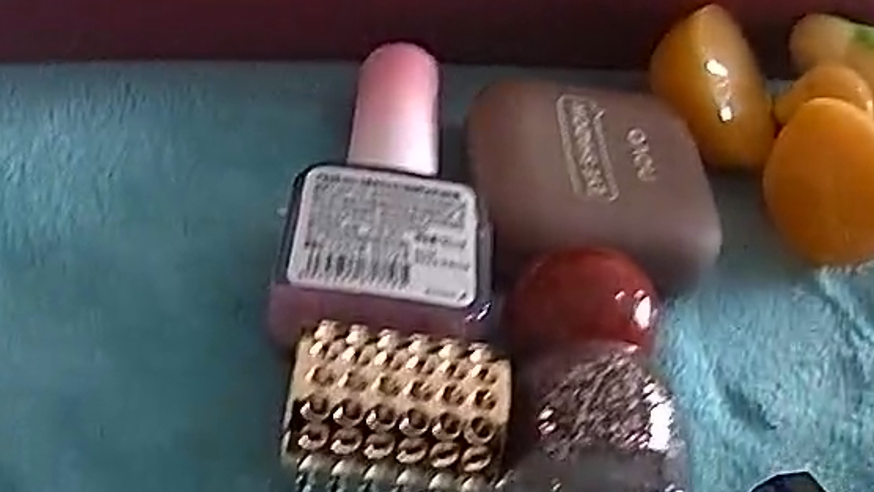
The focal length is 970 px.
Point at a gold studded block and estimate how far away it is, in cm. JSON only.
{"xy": [398, 439], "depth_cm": 12.8}
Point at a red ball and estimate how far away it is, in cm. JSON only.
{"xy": [583, 302], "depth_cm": 14.8}
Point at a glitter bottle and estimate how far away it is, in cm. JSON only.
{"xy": [587, 483], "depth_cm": 12.0}
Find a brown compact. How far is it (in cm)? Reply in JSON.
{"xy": [591, 184], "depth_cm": 17.2}
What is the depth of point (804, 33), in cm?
21.1
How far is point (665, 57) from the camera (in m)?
0.202
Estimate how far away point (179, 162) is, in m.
0.188
